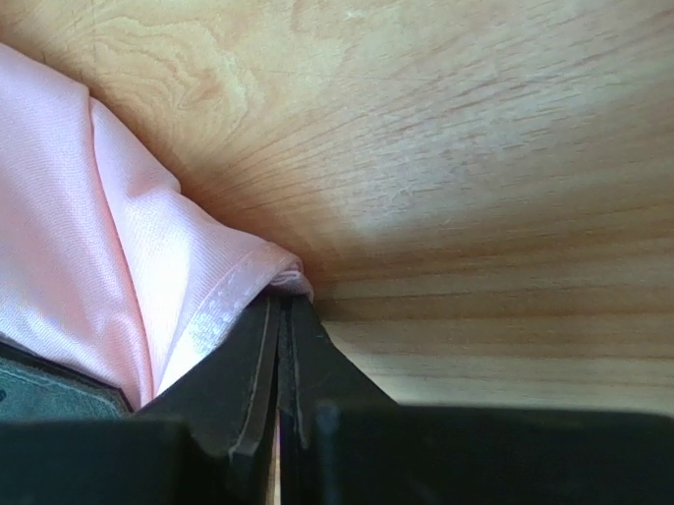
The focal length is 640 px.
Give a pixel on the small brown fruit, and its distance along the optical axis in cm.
can't see any small brown fruit

